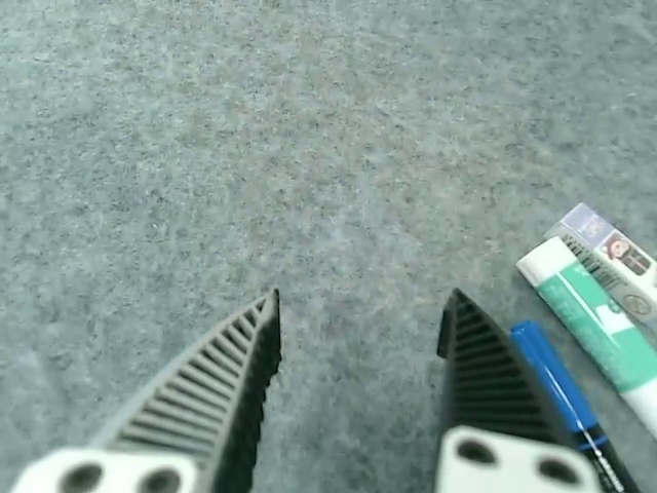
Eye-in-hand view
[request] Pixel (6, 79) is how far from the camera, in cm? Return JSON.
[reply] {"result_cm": 22.4}
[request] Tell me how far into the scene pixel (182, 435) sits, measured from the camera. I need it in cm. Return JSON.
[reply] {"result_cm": 8.2}
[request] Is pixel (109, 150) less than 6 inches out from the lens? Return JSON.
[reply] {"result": false}
